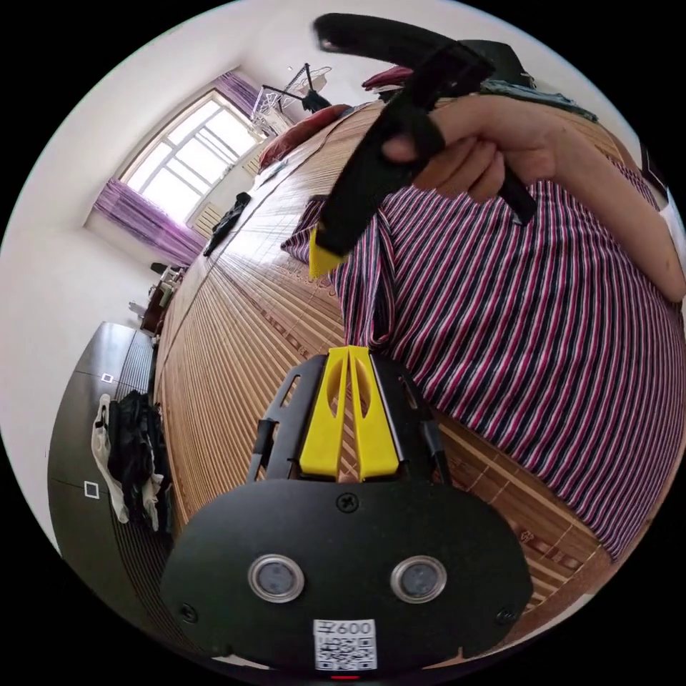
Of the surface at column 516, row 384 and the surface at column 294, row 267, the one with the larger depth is the surface at column 294, row 267.
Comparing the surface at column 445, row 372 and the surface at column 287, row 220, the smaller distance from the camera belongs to the surface at column 445, row 372.
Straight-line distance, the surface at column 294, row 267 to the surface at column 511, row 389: 35 cm.
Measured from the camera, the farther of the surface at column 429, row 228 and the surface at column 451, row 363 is the surface at column 429, row 228.
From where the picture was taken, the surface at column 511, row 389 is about 12 cm away.
